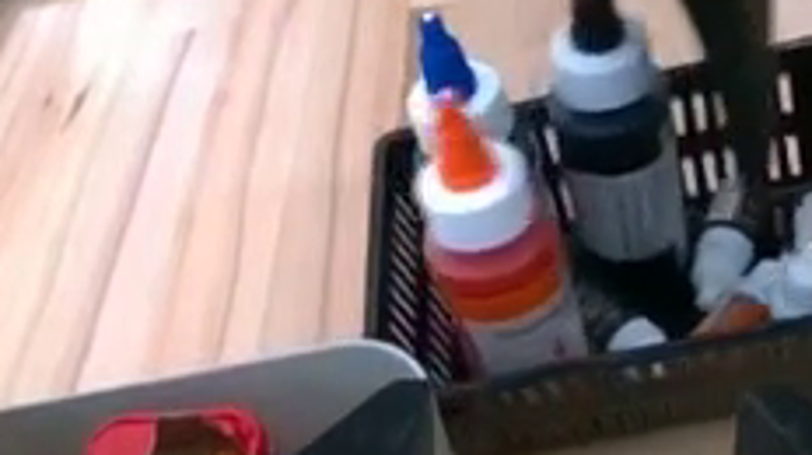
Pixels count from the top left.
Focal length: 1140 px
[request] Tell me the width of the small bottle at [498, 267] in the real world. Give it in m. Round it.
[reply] 0.03 meters
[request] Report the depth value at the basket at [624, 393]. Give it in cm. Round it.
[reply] 31 centimeters
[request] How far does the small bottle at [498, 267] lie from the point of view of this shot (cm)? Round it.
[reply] 29 centimeters
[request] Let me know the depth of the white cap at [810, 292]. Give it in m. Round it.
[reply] 0.31 meters
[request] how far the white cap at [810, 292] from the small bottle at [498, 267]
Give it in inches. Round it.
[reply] 3 inches
